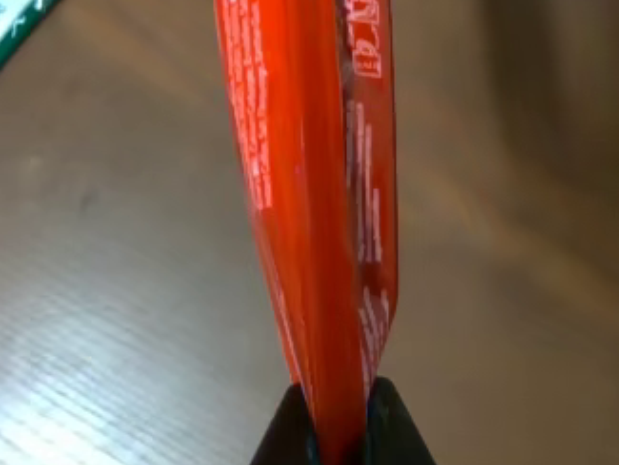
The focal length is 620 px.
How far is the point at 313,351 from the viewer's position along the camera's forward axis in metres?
0.082

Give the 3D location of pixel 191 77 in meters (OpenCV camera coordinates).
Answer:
(-0.048, -0.064, 0.254)

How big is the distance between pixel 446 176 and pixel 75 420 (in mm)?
179

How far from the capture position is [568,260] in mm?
250

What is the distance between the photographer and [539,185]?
9.87 inches

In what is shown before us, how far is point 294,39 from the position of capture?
8.4 cm

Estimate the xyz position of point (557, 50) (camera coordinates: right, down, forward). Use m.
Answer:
(0.104, -0.076, 0.251)

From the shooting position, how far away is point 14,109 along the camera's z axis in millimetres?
254

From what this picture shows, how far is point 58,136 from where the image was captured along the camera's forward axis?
254 mm

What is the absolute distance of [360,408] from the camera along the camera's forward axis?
0.269ft

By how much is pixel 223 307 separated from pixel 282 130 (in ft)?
0.578

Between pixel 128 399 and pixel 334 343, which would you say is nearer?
pixel 334 343

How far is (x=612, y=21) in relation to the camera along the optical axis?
25.1 centimetres

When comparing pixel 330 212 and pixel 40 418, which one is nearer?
pixel 330 212

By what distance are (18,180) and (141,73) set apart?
0.066m

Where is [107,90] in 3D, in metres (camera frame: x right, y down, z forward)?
(-0.083, -0.058, 0.254)

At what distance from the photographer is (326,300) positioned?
3.25 inches

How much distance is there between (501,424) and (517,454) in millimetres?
14

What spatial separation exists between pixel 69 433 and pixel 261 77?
8.47 inches

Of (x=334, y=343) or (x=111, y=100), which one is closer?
(x=334, y=343)

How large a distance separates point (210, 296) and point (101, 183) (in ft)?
0.209
